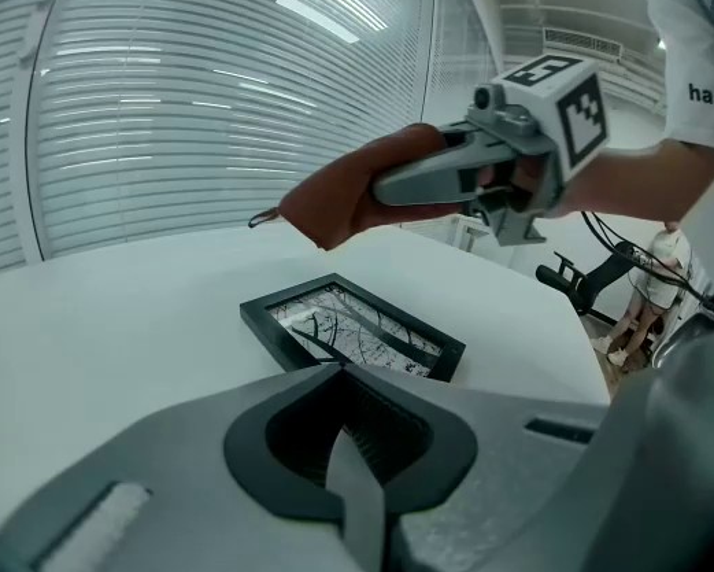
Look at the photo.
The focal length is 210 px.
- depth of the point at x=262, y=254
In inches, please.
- 11.3 in
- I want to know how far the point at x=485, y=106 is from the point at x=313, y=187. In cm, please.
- 15.7 cm
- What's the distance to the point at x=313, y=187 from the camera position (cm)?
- 13.7 cm
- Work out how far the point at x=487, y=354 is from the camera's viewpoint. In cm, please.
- 20.2 cm
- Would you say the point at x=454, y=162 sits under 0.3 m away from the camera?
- yes
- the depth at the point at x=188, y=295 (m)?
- 0.171 m
